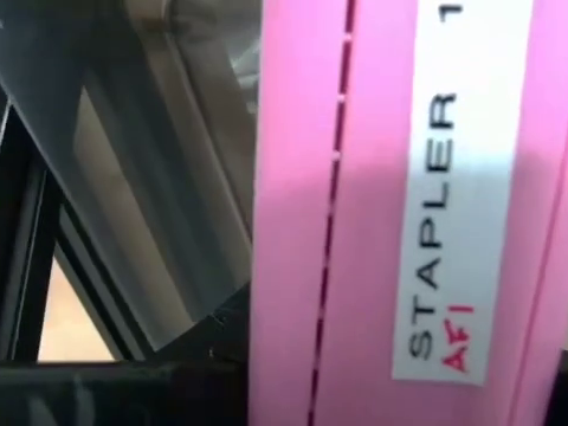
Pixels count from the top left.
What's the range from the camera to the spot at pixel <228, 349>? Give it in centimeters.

6.1 centimetres.

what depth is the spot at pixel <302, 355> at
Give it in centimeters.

About 5.5 centimetres.

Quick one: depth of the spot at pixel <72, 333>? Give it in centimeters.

Depth: 25.9 centimetres.

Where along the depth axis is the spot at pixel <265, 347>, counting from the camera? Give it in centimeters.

Roughly 5.6 centimetres from the viewpoint.

